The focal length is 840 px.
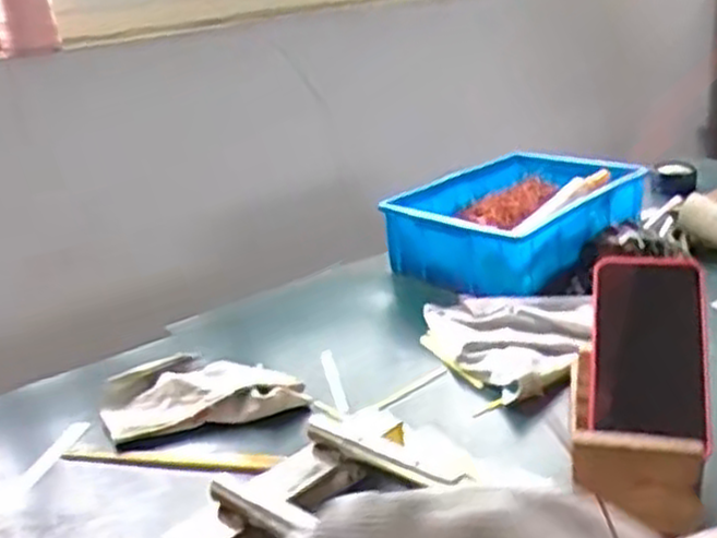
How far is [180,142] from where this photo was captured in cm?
148.0

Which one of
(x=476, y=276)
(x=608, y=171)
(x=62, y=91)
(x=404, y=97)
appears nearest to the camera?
(x=476, y=276)

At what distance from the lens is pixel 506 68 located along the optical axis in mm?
1774

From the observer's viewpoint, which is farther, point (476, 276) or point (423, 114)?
point (423, 114)

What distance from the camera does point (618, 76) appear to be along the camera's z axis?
1.901 meters

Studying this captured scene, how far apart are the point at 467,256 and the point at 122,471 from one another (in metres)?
0.431

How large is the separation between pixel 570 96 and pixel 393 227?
1.064m

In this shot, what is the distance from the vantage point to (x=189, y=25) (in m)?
1.258

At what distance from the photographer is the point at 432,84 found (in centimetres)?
172.6

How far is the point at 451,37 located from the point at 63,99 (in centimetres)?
78.0

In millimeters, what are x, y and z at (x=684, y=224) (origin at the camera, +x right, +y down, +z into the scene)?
(381, -52, 990)

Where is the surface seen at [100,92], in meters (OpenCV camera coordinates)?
(-0.380, -0.261, 1.243)

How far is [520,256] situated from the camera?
0.865 metres

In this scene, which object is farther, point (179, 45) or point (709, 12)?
point (709, 12)

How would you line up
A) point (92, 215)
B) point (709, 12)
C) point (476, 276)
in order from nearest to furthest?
point (476, 276), point (92, 215), point (709, 12)

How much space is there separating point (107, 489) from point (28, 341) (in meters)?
0.578

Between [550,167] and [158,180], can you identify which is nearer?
[550,167]

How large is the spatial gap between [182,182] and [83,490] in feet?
3.315

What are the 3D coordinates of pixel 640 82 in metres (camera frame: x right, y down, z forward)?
(0.634, -0.420, 1.913)

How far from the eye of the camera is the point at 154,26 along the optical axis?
1215mm

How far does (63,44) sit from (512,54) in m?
0.963

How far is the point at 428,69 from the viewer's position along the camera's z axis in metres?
1.687

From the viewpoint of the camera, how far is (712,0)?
6.150ft
